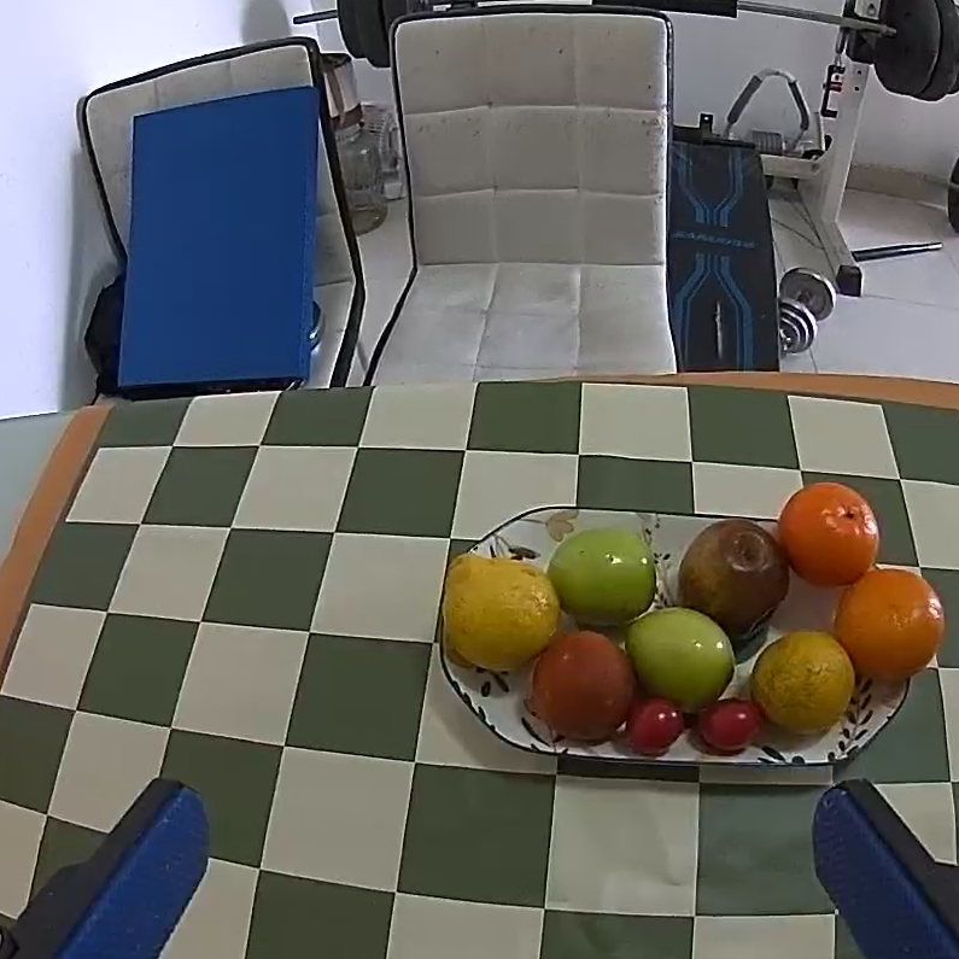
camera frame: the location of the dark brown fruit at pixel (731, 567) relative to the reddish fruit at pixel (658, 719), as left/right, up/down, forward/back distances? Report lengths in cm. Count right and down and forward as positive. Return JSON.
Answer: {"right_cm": 4.5, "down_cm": -7.7, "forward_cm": 2.3}
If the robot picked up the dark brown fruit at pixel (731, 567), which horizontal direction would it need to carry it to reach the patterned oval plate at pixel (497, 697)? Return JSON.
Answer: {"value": "left"}
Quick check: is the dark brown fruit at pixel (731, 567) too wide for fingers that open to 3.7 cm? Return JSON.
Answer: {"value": true}
